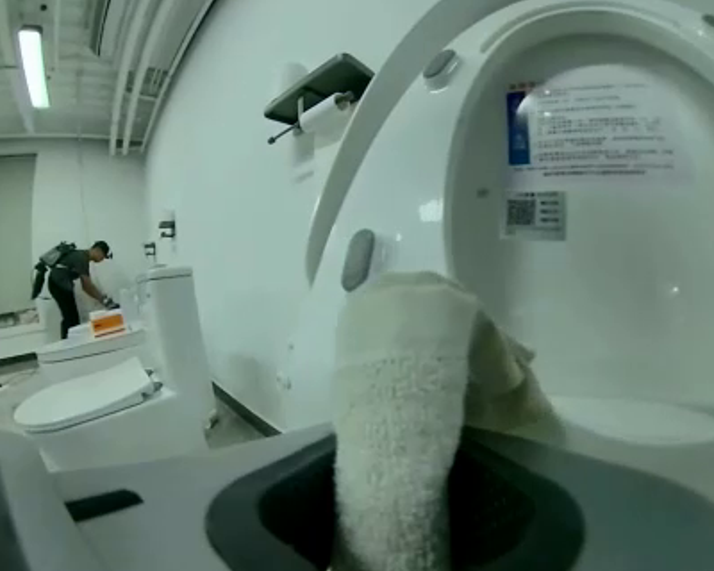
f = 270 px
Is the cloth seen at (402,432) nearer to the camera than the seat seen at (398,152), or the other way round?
The cloth
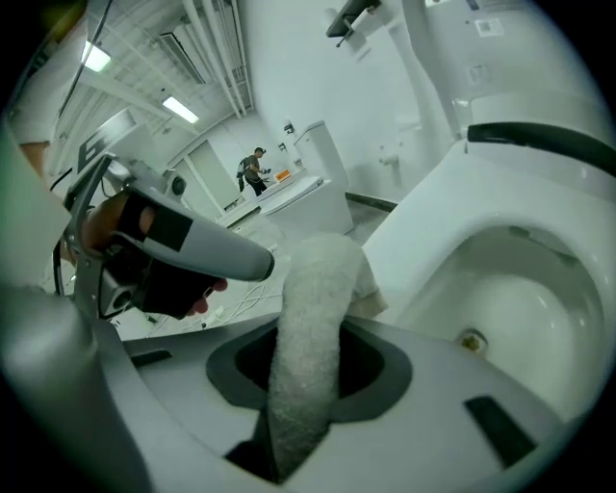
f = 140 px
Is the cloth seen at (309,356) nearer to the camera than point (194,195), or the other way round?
The cloth seen at (309,356)
